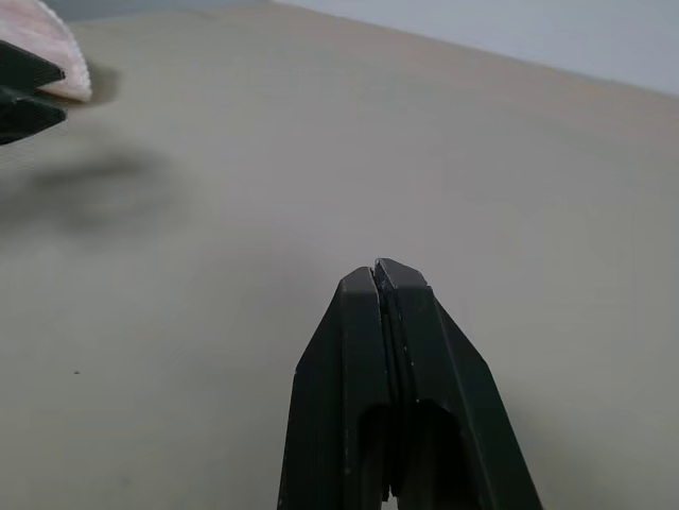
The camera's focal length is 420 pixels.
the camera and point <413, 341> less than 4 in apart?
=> yes
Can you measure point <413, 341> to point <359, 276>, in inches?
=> 0.9
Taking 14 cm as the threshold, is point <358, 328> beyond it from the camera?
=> no
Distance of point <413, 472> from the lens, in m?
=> 0.063
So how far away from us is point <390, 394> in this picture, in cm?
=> 6.0
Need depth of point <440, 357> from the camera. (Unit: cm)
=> 6.4
